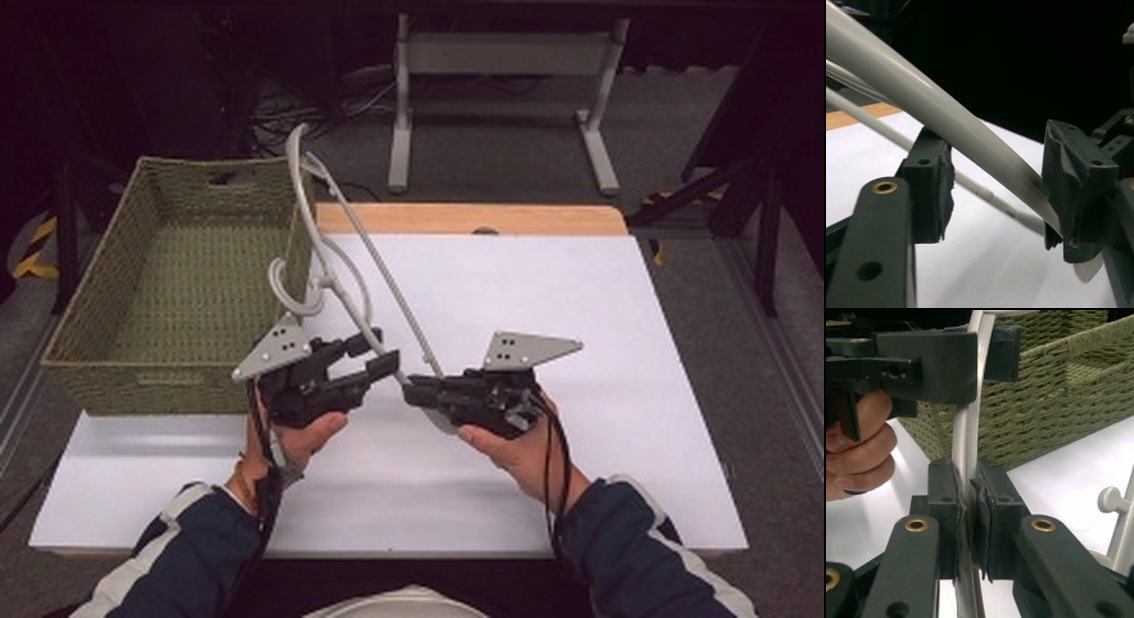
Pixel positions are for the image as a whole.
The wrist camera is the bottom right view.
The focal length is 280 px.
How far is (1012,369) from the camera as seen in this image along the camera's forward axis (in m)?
0.131

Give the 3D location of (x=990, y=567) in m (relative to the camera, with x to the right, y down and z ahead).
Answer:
(0.003, 0.028, 0.078)

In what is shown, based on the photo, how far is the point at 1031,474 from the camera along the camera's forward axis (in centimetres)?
31.2

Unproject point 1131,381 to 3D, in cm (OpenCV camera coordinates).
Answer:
(17.3, -9.5, 34.9)

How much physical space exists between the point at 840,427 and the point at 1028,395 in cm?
19.6

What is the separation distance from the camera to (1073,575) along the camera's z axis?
53 mm

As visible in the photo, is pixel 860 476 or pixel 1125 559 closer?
pixel 1125 559

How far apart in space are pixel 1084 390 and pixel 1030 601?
29.8cm

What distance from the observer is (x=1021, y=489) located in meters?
0.295

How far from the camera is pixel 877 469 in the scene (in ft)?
0.563

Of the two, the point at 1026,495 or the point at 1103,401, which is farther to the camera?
the point at 1103,401

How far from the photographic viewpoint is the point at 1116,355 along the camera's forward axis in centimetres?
50.6

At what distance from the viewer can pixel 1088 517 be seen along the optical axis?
0.254 meters

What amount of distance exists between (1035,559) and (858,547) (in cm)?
24.0

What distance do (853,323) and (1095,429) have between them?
29.6 centimetres

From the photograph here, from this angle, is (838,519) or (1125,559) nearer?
(1125,559)

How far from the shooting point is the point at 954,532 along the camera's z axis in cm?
7.3
